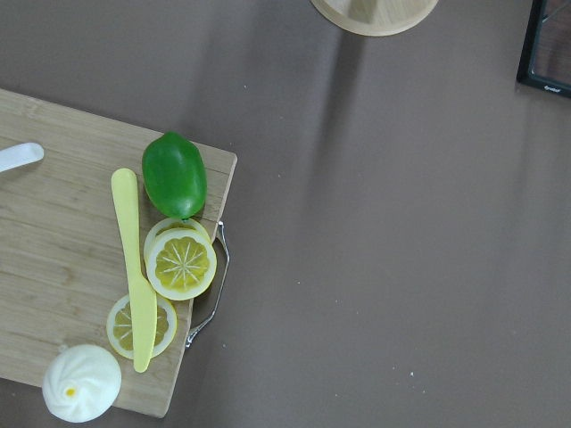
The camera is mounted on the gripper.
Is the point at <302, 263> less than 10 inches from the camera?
no
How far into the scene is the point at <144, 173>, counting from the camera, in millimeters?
~328 millimeters
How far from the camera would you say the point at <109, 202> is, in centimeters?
~36.3 centimeters
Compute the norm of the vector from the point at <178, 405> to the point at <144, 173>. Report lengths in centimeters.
~20.9 centimeters
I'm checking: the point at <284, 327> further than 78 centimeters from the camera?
no
